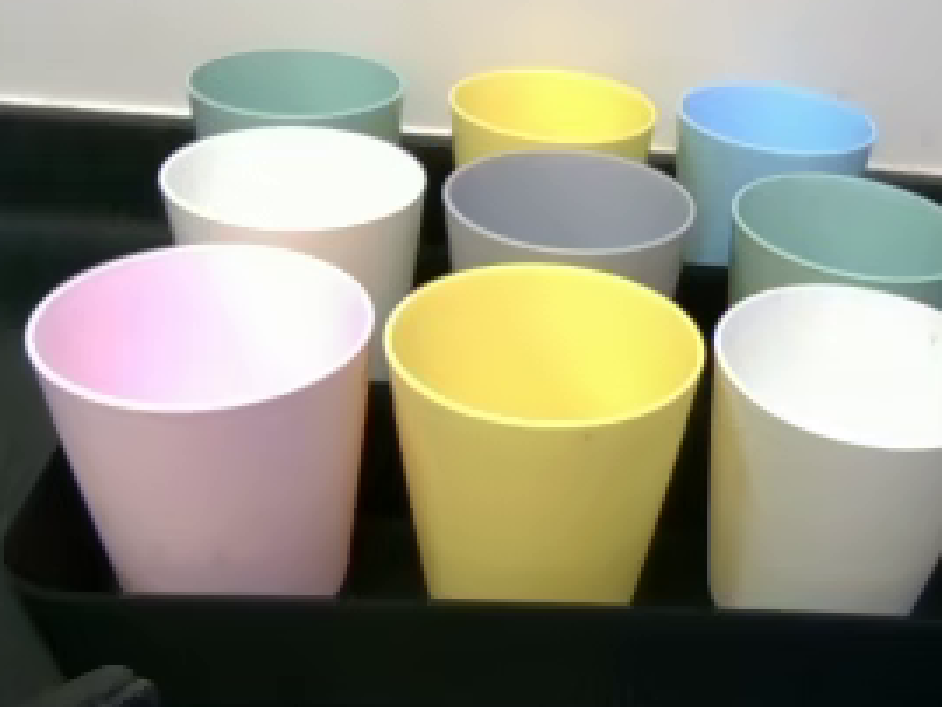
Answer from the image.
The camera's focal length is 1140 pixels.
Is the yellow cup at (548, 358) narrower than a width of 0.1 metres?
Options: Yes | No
Yes
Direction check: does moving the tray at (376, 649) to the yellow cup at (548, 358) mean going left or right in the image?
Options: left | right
right
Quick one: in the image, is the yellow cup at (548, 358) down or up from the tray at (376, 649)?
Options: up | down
up
